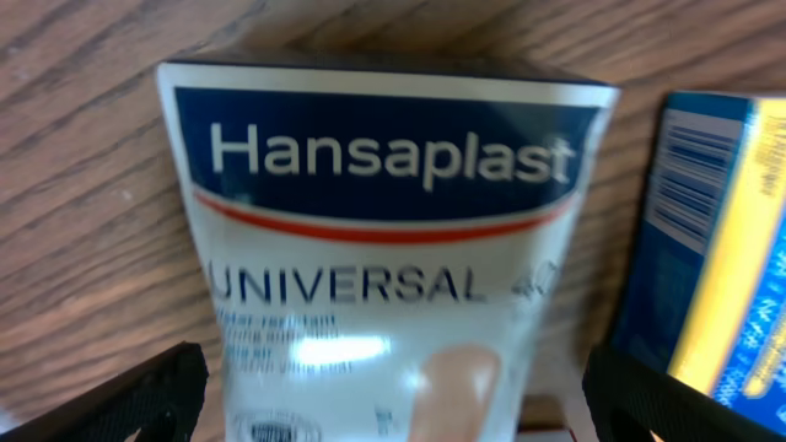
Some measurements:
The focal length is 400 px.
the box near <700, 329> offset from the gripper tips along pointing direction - 1cm
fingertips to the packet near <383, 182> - 5cm
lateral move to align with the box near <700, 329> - 8cm right
